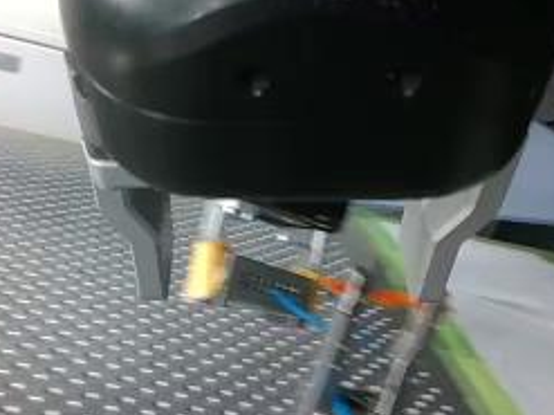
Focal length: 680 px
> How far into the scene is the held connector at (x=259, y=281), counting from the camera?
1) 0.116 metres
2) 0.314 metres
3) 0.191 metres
2
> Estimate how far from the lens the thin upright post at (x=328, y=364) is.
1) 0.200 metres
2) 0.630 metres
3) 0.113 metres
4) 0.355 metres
1
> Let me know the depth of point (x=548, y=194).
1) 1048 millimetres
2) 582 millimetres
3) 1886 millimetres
1
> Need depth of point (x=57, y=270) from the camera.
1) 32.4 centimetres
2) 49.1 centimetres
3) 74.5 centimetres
2
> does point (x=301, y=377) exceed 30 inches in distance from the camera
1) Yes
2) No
2
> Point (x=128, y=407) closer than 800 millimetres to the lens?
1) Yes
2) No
1
